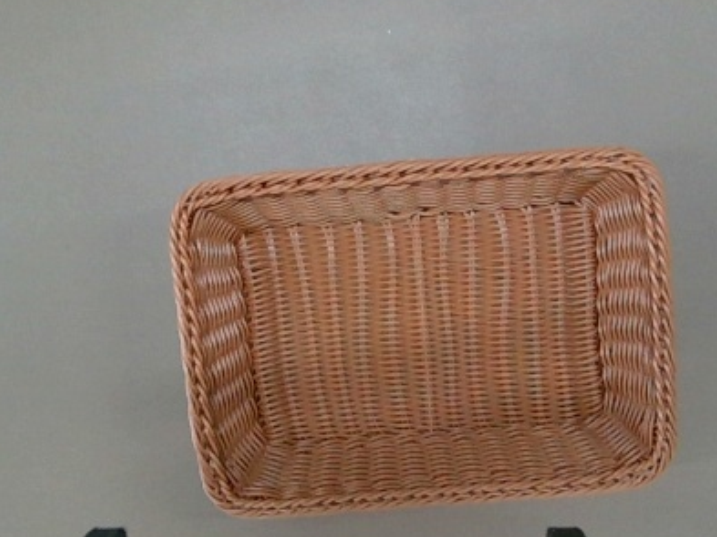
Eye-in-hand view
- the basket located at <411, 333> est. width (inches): 9.4
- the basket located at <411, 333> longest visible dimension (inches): 13.4
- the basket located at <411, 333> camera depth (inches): 21.9
